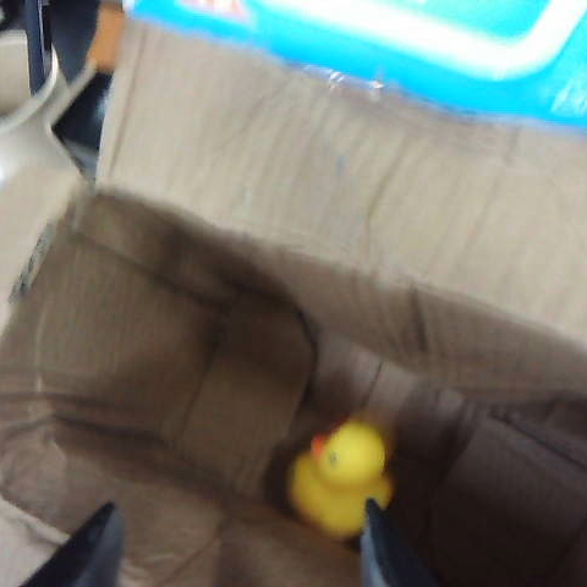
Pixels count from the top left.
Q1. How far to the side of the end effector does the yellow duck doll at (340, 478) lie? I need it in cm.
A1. 2.5cm right

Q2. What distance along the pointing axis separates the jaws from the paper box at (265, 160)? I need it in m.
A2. 0.101m

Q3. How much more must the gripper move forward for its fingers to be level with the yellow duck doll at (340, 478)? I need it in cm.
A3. 9.5cm

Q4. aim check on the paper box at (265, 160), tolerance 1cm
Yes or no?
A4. No

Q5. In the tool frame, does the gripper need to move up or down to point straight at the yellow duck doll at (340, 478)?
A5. Down

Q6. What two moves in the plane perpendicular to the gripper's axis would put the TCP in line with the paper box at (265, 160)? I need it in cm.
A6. 0.3cm left; 2.8cm up

